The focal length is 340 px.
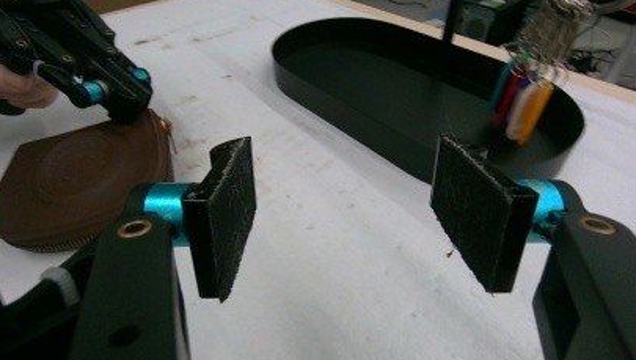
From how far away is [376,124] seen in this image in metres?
0.253

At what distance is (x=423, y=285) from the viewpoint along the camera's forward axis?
0.619 ft

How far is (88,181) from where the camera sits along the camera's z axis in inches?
8.51

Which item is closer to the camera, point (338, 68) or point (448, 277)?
point (448, 277)

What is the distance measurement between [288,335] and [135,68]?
216 mm

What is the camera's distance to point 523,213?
0.245 ft

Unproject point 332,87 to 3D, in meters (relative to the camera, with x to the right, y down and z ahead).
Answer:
(0.014, -0.093, 0.343)

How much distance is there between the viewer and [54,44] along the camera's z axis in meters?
0.218

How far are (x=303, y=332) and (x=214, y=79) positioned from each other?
285 mm

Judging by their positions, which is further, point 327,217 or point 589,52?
point 589,52

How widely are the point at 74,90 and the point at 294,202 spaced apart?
15.6cm

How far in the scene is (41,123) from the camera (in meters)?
0.313

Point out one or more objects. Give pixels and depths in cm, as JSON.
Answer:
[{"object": "pouch", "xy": [69, 181], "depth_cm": 21.7}]

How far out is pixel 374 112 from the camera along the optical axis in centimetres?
31.0

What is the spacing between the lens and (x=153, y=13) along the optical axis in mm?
519

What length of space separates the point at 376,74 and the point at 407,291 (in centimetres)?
24.5

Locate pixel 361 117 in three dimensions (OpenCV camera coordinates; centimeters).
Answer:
(3.4, -4.8, 26.1)

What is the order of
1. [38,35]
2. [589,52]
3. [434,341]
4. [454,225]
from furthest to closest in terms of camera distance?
[589,52] → [38,35] → [434,341] → [454,225]
